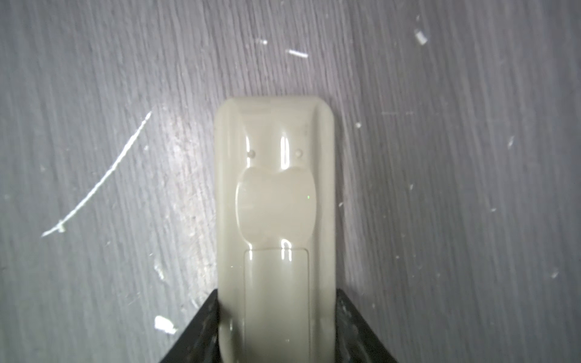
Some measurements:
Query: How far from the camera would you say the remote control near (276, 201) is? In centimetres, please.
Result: 7.6cm.
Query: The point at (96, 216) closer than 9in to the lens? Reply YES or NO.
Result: YES.
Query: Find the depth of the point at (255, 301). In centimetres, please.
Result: 7.7cm.
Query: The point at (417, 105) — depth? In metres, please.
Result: 0.095m.
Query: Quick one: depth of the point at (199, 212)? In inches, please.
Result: 3.9in.
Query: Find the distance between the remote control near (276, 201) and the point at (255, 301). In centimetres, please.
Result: 3.6cm.
